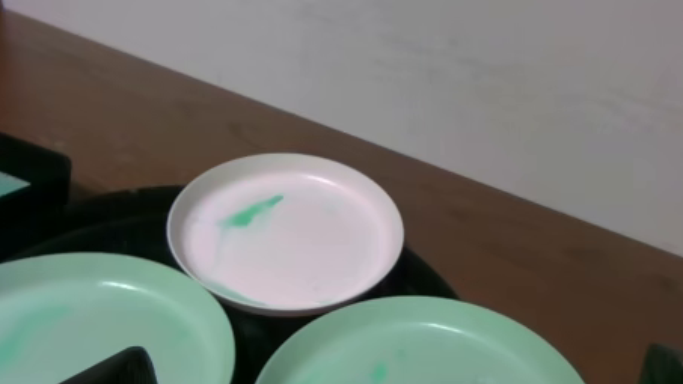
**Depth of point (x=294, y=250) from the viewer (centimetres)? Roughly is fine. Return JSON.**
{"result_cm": 40}

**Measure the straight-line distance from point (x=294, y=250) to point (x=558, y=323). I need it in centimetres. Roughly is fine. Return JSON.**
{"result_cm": 22}

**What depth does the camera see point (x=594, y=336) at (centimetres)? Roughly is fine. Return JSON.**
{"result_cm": 37}

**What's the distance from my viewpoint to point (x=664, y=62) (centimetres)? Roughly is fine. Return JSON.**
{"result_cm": 47}

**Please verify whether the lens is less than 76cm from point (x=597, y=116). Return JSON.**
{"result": true}

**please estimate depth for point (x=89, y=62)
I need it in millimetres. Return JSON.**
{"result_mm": 759}

